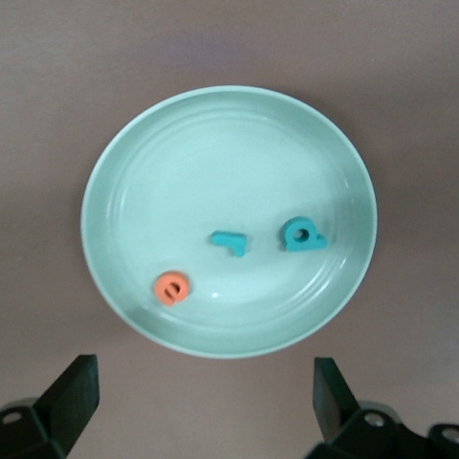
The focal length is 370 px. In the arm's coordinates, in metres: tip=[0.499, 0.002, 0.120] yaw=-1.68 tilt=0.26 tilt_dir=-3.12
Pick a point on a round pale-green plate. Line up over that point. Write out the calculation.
Round pale-green plate: at (117, 182)
Going straight down, the gripper lands at: (211, 251)
Gap right in the picture ~ -0.061 m
Gap up in the picture ~ 0.058 m
Picture right, in the arm's axes = (cos(yaw), sin(yaw)) = (cos(-1.68), sin(-1.68)) = (-0.109, -0.994)
Picture up, in the arm's axes = (-sin(yaw), cos(yaw)) = (0.994, -0.109)
Move = gap right * picture right + gap up * picture up = -0.061 * (-0.109, -0.994) + 0.058 * (0.994, -0.109) = (0.064, 0.054) m
New position = tip + move = (0.499, 0.002) + (0.064, 0.054) = (0.563, 0.056) m
Distance to move = sqrt(0.064**2 + 0.054**2) = 0.084 m
Already lined up (within 0.02 m)? 0.084 >= 0.02, so no
